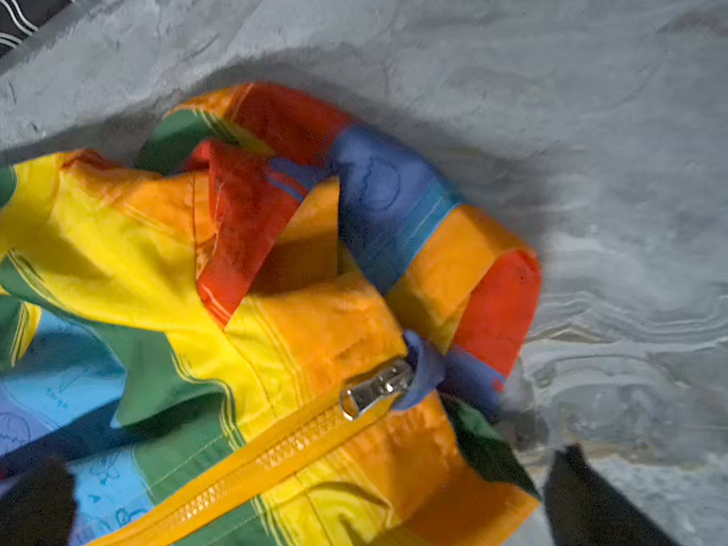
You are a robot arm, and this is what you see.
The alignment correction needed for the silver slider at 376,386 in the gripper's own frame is 3 centimeters to the right and 4 centimeters down.
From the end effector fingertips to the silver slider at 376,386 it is 8 centimeters.
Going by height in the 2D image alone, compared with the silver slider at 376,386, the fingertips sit lower.
